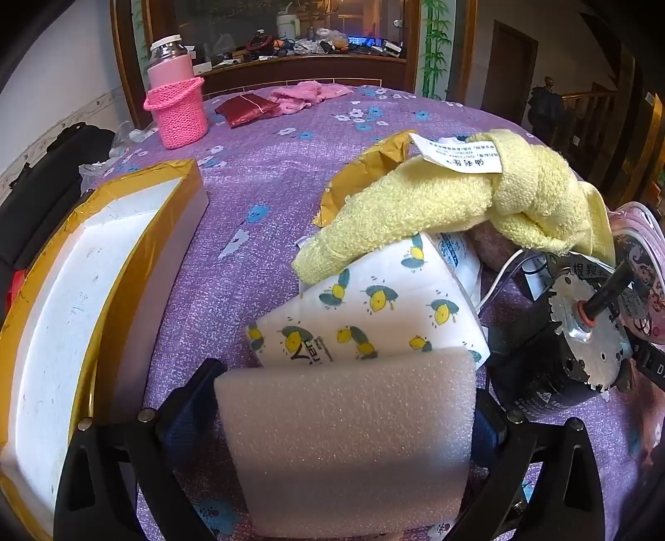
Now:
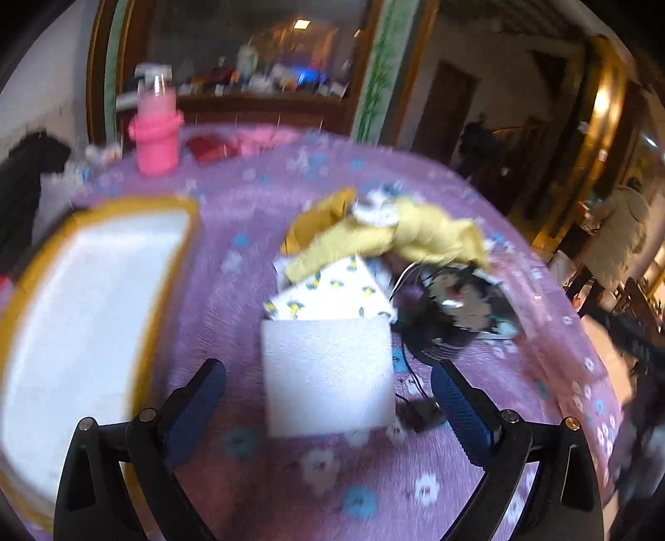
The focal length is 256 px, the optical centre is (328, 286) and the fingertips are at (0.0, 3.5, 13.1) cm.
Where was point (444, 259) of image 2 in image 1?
[565, 245]
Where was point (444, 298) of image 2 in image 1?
[572, 325]
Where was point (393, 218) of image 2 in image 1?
[493, 163]
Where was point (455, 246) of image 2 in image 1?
[583, 225]
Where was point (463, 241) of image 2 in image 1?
[590, 218]
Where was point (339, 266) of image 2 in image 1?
[388, 256]
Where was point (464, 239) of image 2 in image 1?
[590, 213]
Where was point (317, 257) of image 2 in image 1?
[346, 238]
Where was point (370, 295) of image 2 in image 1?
[449, 317]
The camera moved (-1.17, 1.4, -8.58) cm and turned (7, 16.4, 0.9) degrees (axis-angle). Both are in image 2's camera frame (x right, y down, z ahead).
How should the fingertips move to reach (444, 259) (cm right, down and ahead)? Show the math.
Match in image 1: (565, 245)
Lens distortion: too large to triangulate
Depth ≈ 19.2 cm
Right of the camera ≈ 9.4 cm
Down from the camera ≈ -2.3 cm
From the fingertips = (right, down, depth) - fingertips = (9.4, -2.3, 19.2) - (0.0, 3.5, 13.1) = (9.4, -5.8, 6.1) cm
If I closed now, would that point be between the fingertips? no
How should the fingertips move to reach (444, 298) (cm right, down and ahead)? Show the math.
Match in image 1: (572, 325)
Lens distortion: too large to triangulate
Depth ≈ 16.8 cm
Right of the camera ≈ 8.3 cm
Down from the camera ≈ 0.8 cm
From the fingertips = (right, down, depth) - fingertips = (8.3, 0.8, 16.8) - (0.0, 3.5, 13.1) = (8.3, -2.7, 3.7) cm
If I closed now, would that point be between the fingertips? no
